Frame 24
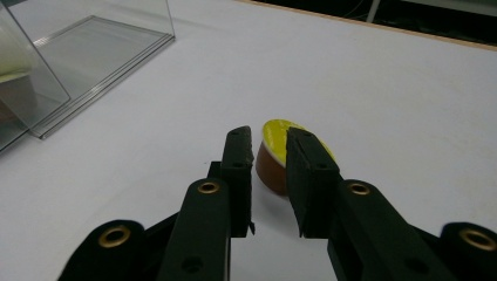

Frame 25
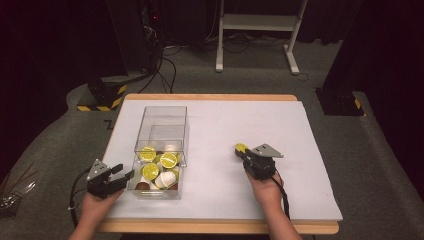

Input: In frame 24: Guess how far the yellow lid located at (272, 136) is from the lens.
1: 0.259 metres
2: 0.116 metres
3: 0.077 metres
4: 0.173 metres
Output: 4
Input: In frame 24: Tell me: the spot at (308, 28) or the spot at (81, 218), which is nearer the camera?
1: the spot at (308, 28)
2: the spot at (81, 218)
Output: 2
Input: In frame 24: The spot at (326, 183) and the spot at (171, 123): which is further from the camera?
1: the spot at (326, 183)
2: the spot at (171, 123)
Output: 2
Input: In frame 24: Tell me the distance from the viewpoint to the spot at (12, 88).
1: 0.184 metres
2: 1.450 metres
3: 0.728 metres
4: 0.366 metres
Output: 1
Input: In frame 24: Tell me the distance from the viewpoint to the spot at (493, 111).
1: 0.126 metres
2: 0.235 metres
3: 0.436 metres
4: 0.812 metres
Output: 2
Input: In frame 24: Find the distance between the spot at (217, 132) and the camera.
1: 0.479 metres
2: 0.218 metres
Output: 2
